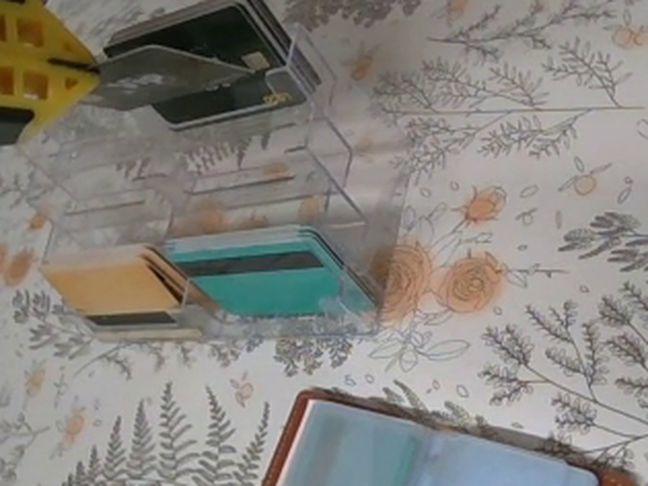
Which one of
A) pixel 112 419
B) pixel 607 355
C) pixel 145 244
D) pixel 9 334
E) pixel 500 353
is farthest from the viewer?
pixel 9 334

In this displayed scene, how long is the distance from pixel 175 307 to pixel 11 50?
0.161 m

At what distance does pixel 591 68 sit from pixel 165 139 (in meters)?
0.208

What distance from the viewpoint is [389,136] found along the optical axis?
41.9 centimetres

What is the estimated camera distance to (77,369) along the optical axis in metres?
0.485

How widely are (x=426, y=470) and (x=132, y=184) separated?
0.723ft

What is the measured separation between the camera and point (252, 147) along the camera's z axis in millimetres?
394

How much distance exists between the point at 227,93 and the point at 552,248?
0.159 m

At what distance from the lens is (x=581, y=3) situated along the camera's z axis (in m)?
0.382

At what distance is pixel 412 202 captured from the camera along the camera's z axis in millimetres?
389

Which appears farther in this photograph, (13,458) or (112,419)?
(13,458)

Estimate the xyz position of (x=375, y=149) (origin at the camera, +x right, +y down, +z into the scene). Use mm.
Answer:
(27, -49, 421)

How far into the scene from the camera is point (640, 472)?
0.269 metres

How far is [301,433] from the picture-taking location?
0.355 meters

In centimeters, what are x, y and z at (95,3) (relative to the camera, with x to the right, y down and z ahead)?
(-19.3, -20.4, 70.5)

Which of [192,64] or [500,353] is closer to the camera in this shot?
[500,353]

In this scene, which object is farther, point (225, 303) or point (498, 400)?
point (225, 303)

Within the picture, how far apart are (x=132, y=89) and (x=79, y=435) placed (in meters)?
0.201

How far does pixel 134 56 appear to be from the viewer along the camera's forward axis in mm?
360

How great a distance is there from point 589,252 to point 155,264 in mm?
210

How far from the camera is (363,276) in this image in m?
0.360

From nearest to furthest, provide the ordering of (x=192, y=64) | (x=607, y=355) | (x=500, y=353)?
(x=607, y=355) → (x=500, y=353) → (x=192, y=64)

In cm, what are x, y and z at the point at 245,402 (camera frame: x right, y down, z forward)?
(-3.8, 7.8, 39.5)
